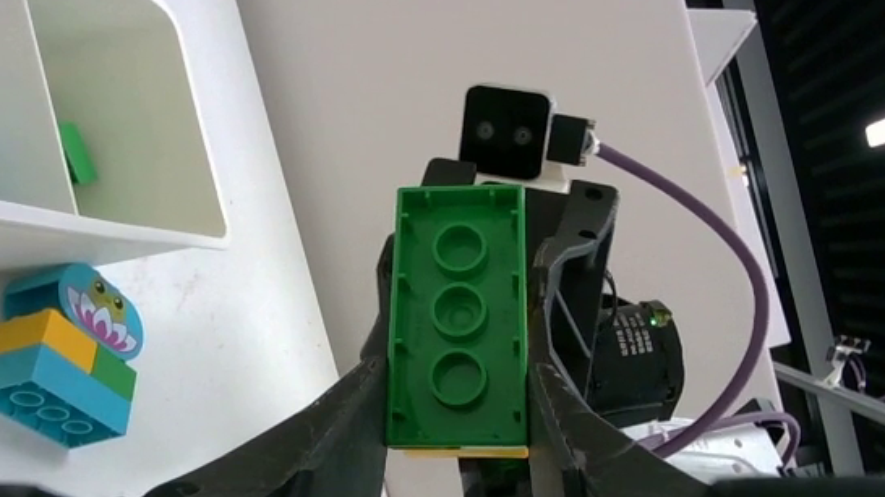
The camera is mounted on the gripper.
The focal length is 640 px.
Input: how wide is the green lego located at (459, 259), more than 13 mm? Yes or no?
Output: yes
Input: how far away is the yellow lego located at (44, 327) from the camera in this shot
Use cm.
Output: 28.3 cm
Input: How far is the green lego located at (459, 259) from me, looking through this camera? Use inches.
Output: 6.1 in
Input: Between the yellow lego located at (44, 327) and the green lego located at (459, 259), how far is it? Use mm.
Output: 233 mm
